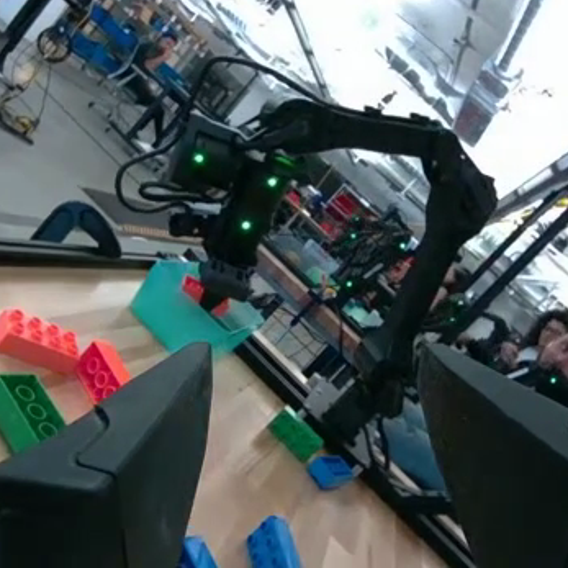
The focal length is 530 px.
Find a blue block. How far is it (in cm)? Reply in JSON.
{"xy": [270, 544], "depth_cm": 41.5}
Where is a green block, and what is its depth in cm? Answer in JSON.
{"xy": [20, 406], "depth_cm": 34.6}
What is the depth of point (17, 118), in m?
3.99
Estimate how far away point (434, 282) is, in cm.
68.4
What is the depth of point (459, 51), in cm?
453.9
